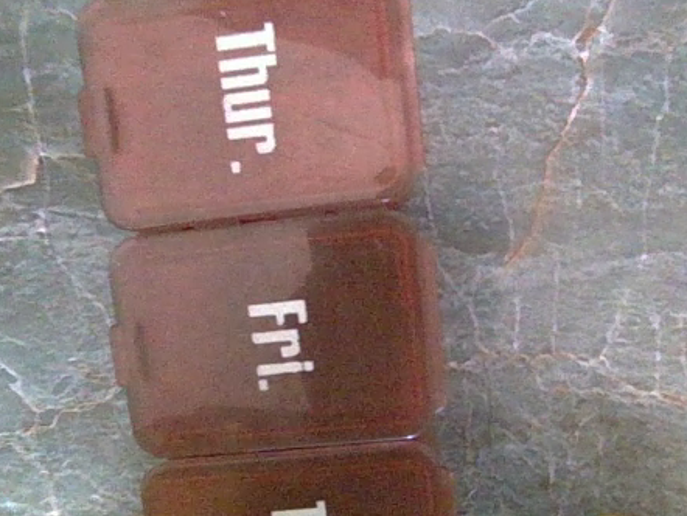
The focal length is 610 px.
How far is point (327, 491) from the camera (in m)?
0.073
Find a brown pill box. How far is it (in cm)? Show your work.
Location: (243, 97)
Endpoints: (80, 110), (415, 78)
Span in the image = sqrt((415 - 80)**2 + (110 - 78)**2) = 337 px
Real span ~ 4.1 cm
Distance = focal length * real span / span in the image = 610 * 4.1 / 337 = 7.4 cm
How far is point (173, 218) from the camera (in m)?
0.074
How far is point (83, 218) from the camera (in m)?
0.097
